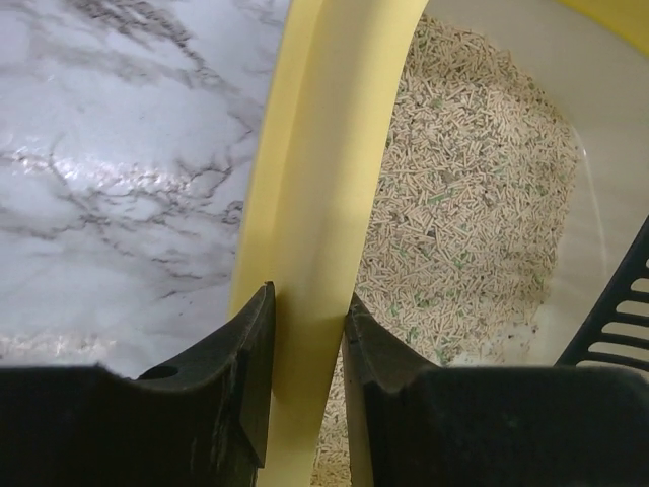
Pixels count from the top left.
- the spot at pixel 420,250 vs the spot at pixel 61,137 closest: the spot at pixel 61,137
- camera depth of the spot at pixel 177,258: 0.23 meters
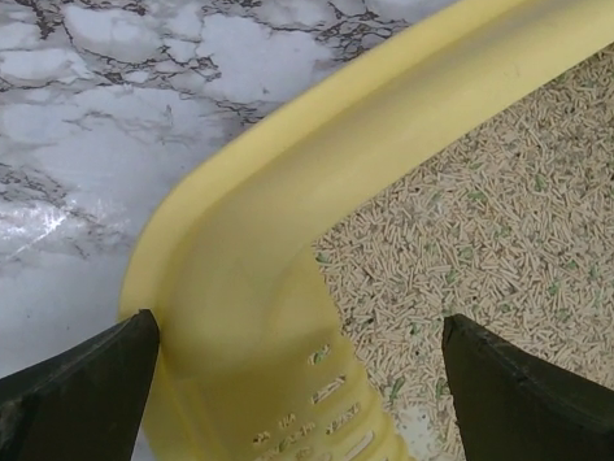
- the spot at pixel 90,364 vs the spot at pixel 427,169 closest: the spot at pixel 90,364
- camera depth of the spot at pixel 551,318: 0.29 meters
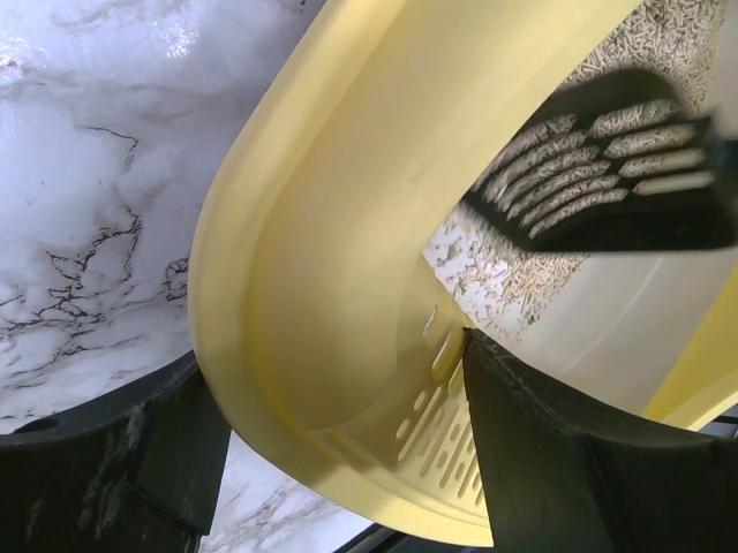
- the spot at pixel 650,360 vs the spot at pixel 513,45 closest: the spot at pixel 513,45
- camera depth of the spot at pixel 200,167: 0.17 meters
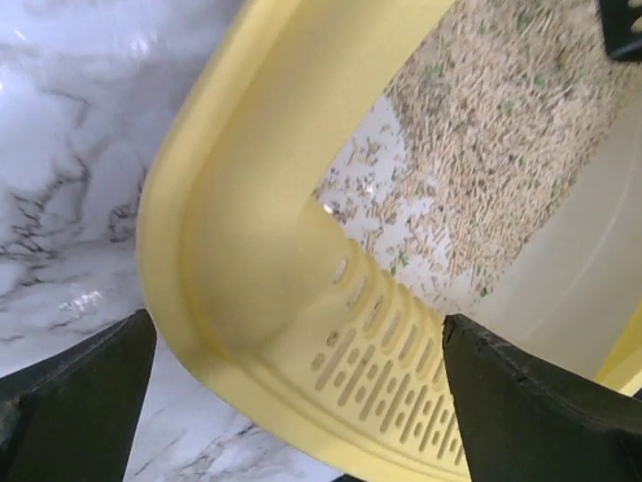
- the spot at pixel 248,21 vs the spot at pixel 289,369 closest: the spot at pixel 248,21
- camera depth of the spot at pixel 638,92: 0.36 meters
